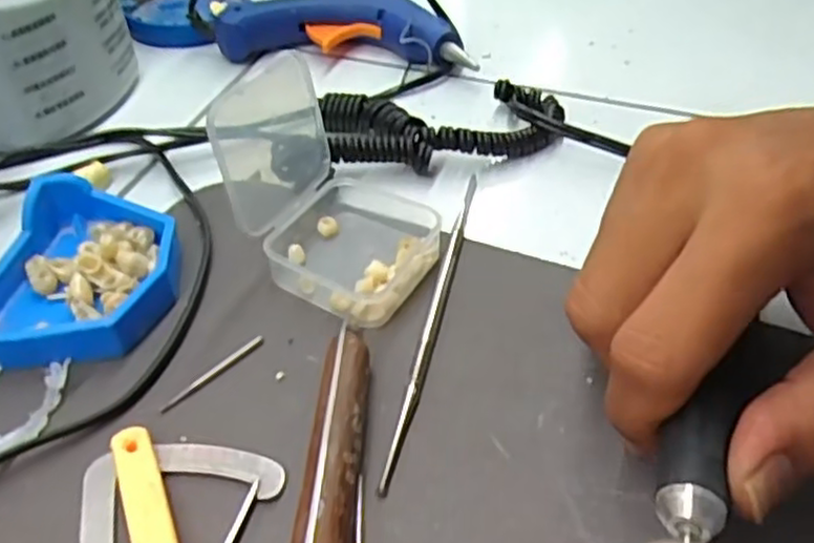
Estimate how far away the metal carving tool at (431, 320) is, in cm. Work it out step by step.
Edge pixels: (475, 174), (382, 497)
True span across the view ~ 12.4 cm
Apparent span = sqrt((475 - 382)**2 + (497 - 174)**2) = 336 px
Focal length ~ 740 px
Distance from the camera = focal length * true span / apparent span = 740 * 12.4 / 336 = 27.3 cm
